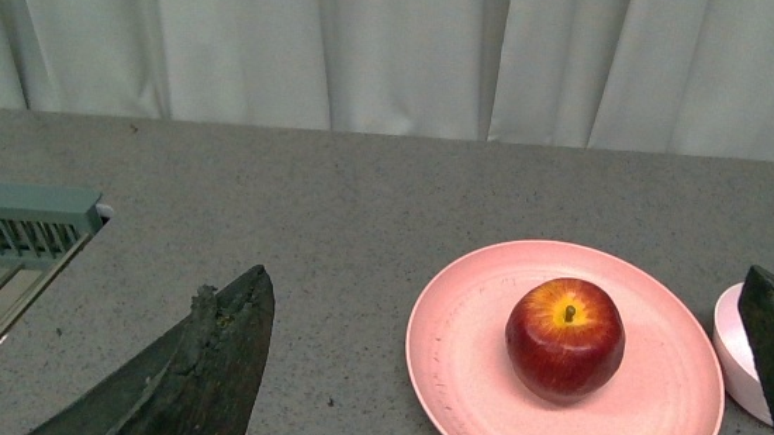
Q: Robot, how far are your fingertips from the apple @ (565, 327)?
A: 28.4 centimetres
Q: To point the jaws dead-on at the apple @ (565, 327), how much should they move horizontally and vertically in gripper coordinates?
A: 6.6 centimetres to the right, then 19.9 centimetres down
